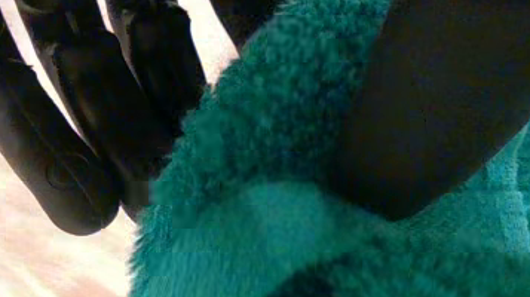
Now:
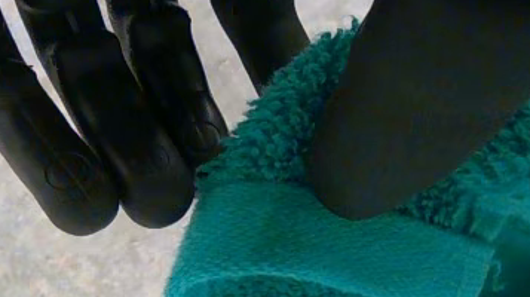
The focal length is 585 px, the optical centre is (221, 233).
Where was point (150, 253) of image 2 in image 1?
out of view
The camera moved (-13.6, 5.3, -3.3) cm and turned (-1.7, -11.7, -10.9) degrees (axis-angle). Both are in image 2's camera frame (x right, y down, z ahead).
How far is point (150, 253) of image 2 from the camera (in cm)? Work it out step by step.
Same point in image 1: out of view, so can't triangulate
Estimated depth ≈ 66.0 cm
